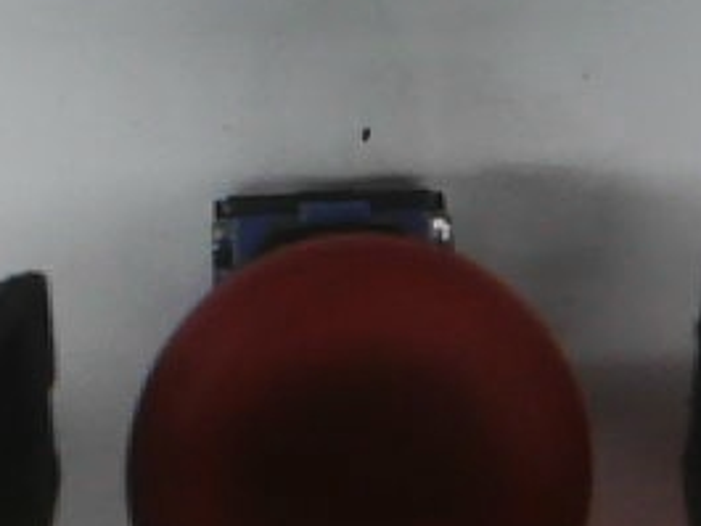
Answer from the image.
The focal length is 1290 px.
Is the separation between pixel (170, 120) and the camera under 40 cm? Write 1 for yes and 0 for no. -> 1
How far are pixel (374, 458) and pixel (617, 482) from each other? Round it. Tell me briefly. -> Close to 9 cm.
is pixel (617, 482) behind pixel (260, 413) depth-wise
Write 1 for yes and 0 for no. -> 1
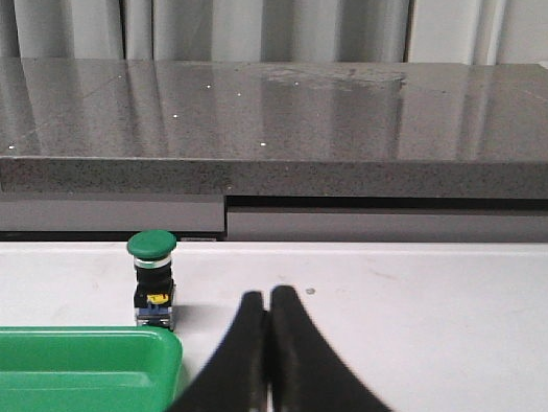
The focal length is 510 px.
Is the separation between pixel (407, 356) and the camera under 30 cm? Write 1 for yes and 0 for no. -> 0
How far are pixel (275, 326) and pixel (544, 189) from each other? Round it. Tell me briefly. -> Close to 53 cm.
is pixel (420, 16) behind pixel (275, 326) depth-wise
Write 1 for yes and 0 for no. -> 1
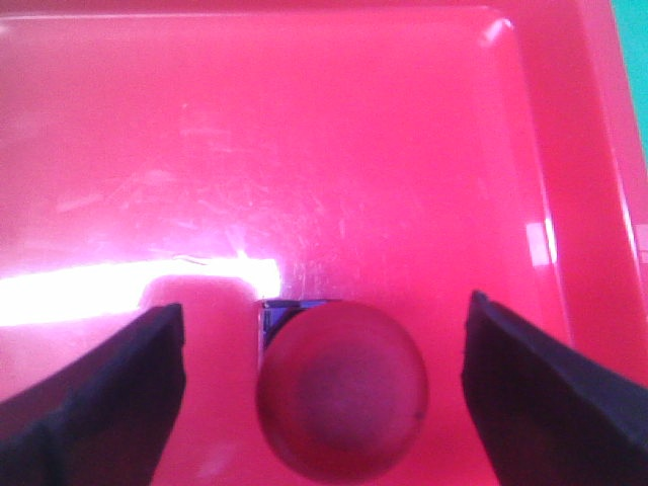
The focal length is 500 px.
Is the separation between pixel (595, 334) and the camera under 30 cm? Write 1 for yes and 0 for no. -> 1
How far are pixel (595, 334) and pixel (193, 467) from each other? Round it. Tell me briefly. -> Close to 15 cm.
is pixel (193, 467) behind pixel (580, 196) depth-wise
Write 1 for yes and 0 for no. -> 0
